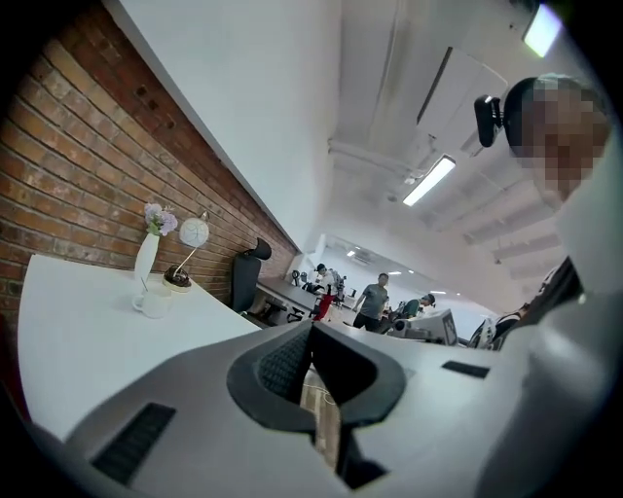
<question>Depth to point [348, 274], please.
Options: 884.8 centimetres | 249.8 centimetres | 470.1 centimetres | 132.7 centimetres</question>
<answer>470.1 centimetres</answer>
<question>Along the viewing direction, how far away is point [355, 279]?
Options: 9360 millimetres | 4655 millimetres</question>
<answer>4655 millimetres</answer>
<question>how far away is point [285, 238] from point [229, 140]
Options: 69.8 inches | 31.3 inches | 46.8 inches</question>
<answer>69.8 inches</answer>
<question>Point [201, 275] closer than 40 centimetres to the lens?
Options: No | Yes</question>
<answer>No</answer>
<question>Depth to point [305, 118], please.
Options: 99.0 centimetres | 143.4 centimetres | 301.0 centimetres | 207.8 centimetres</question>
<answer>99.0 centimetres</answer>
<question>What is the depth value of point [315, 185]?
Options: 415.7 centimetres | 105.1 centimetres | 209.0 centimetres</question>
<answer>209.0 centimetres</answer>
